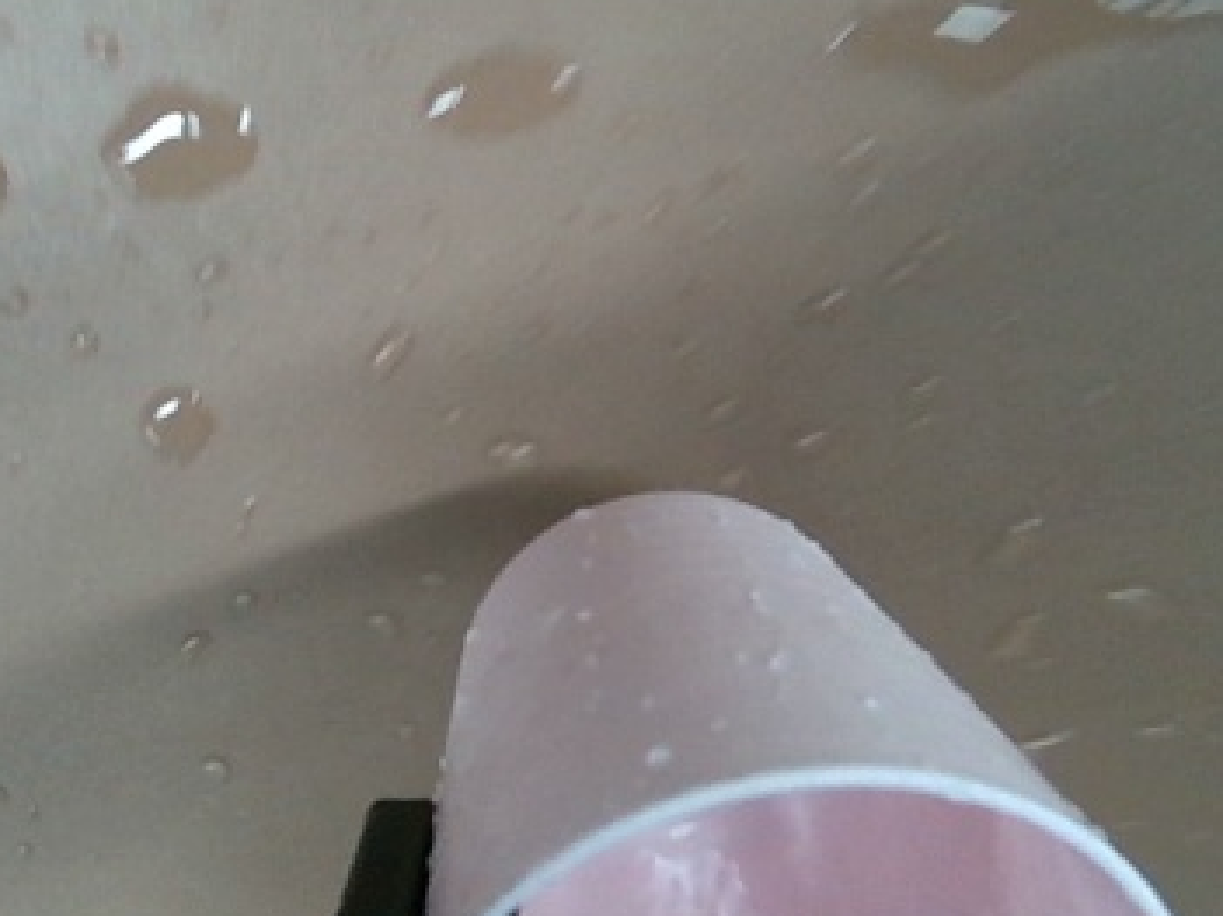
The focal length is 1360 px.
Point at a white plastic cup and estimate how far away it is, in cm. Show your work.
Location: (712, 771)
Endpoints: (434, 869), (1106, 840)
Apparent size = √((1106 − 434)² + (869 − 840)²) = 673 px
Actual size ≈ 6.2 cm
Depth = focal length × actual size ÷ apparent size = 1360 × 6.2 ÷ 673 = 12.5 cm
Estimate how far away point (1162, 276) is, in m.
0.207
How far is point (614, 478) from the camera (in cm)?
21.7
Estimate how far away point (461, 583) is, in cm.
22.3
